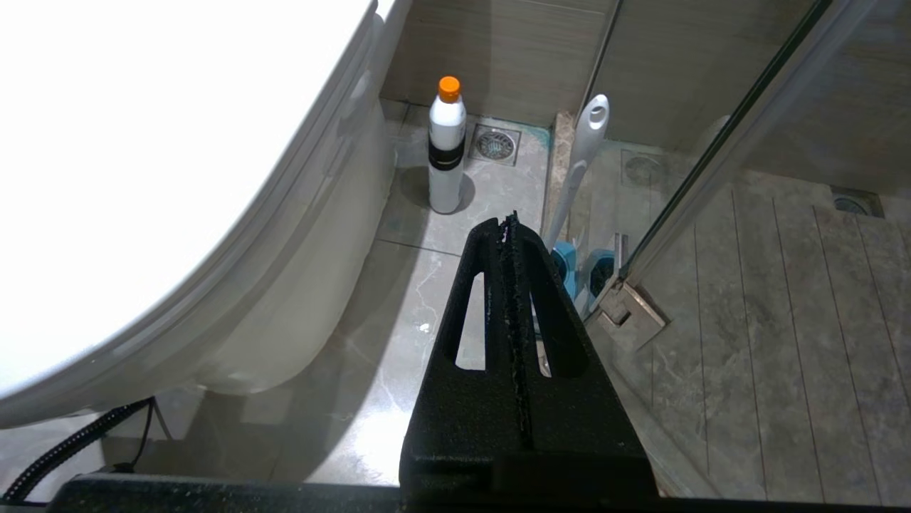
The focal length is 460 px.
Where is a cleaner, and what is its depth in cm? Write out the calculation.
Pixel: (447, 109)
Edges: (428, 144), (464, 145)
Apparent size = sqrt((464 - 428)^2 + (145 - 144)^2) = 36 px
Real size: about 5.7 cm
Distance = focal length * real size / apparent size = 460 * 5.7 / 36 = 72.8 cm
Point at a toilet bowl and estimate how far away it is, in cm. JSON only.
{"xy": [245, 198], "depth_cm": 38.2}
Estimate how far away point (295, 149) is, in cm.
41.9
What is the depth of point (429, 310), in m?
0.777
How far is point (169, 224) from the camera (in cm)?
36.0
